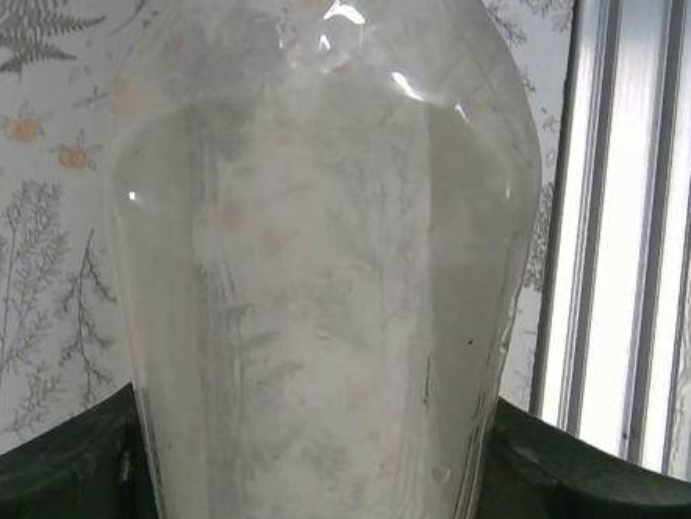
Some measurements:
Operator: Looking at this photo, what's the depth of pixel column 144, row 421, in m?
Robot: Pixel column 144, row 421 sits about 0.094 meters away.
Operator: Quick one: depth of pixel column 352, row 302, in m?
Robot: Looks like 0.079 meters.
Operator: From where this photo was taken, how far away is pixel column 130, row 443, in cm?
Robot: The depth is 9.1 centimeters.
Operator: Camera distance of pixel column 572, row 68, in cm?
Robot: About 31.9 centimeters.
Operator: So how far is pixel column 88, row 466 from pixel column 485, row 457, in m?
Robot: They're about 0.056 meters apart.
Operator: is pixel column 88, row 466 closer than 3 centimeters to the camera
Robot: No
